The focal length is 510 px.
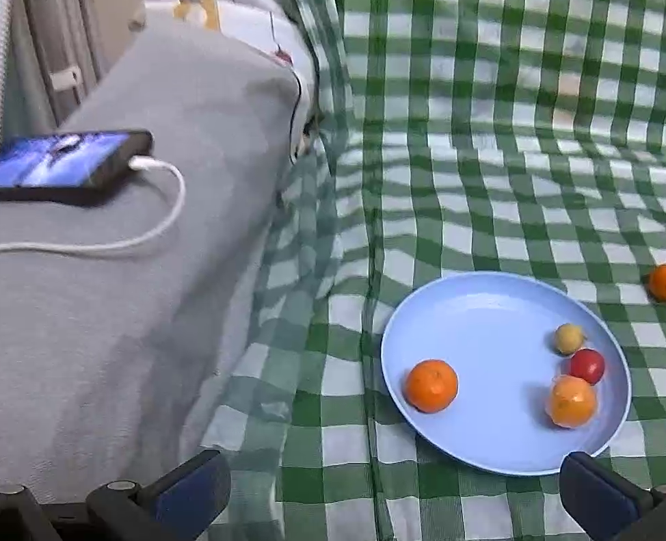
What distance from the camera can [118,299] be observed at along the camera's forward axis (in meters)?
0.270

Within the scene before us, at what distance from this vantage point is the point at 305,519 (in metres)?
0.294

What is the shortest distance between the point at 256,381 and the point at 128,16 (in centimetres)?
86.0

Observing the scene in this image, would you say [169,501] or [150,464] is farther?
[150,464]

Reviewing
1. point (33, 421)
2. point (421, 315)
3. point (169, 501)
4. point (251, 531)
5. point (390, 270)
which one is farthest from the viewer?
point (390, 270)

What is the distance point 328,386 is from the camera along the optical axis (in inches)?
14.44

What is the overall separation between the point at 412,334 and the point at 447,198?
20.6 cm

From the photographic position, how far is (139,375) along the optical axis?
0.264 meters

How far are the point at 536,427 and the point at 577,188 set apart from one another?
35.6 cm

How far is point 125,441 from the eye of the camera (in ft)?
0.794

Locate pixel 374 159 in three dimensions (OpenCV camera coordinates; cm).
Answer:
(4.8, -13.6, 61.4)

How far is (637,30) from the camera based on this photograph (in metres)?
0.562

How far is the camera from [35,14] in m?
0.653

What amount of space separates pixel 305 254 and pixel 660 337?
0.336m

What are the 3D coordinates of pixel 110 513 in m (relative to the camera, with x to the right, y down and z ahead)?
(-0.042, 0.043, 0.080)

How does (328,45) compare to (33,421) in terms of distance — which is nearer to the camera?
(33,421)

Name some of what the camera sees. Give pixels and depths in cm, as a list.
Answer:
- blue plate (481, 314): 41.4 cm
- yellow fruit (568, 338): 37.5 cm
- red tomato (587, 366): 34.9 cm

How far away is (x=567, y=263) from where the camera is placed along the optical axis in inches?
18.80
